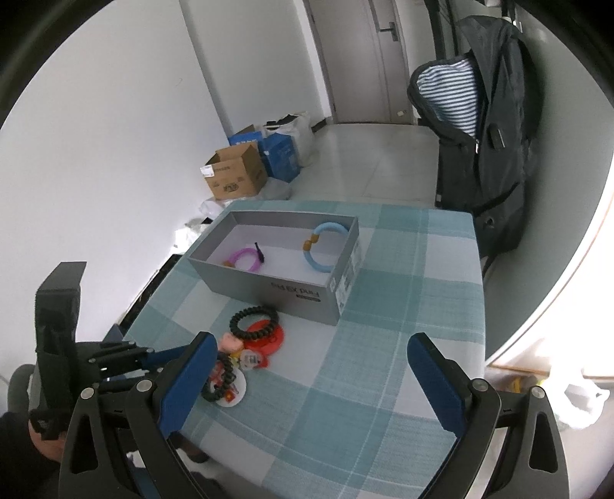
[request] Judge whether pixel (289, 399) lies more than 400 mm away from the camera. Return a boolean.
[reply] false
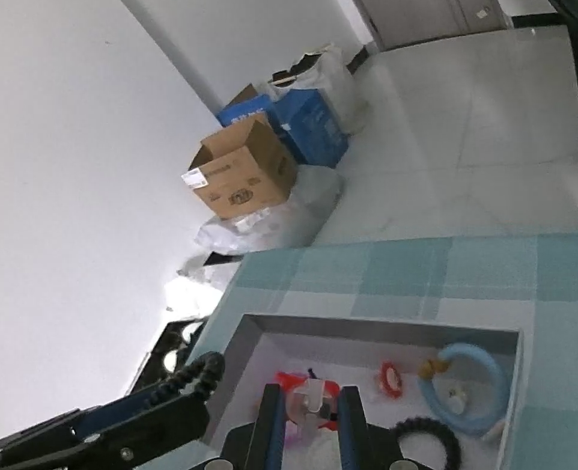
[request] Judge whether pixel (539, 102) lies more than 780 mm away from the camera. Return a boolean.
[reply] true
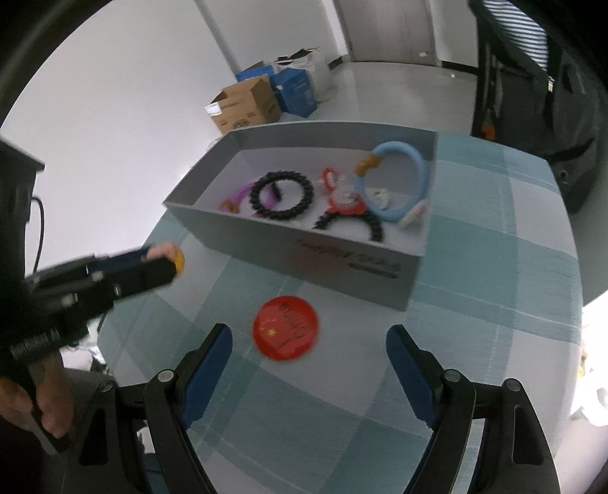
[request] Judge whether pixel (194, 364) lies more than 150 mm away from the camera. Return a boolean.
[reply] false
